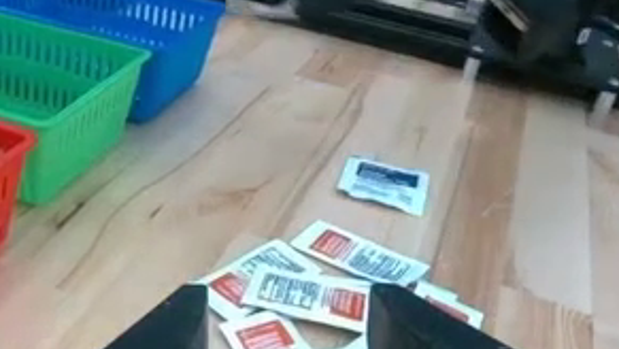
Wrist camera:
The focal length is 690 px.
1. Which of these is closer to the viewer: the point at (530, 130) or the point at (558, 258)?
The point at (558, 258).
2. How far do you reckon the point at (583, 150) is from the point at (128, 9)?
Around 344mm.
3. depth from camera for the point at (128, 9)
Around 505mm.
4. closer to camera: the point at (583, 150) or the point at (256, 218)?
The point at (256, 218).
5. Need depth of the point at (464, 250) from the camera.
Around 377mm.
